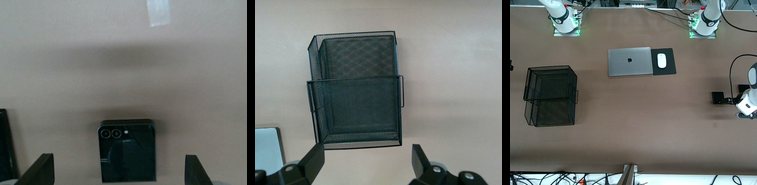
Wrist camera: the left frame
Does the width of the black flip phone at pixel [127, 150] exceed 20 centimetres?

No.

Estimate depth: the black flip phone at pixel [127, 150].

The camera is 27.3 centimetres from the black flip phone at pixel [127, 150].

